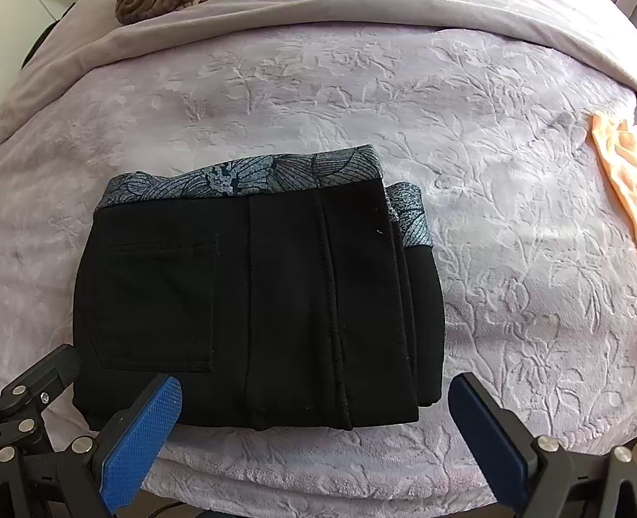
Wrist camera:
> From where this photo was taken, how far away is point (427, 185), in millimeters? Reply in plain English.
From the lens, point (427, 185) is about 295 mm away.
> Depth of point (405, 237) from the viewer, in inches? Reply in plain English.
Looking through the camera, point (405, 237) is about 8.9 in away.
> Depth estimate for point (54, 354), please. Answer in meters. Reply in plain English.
Point (54, 354) lies at roughly 0.109 m from the camera.
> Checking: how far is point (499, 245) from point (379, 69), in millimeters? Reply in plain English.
The vector from point (499, 245) to point (379, 69) has a length of 249 mm.
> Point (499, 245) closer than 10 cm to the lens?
no
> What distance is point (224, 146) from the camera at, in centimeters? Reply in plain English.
Relative to the camera, point (224, 146) sits at a depth of 32.9 cm.
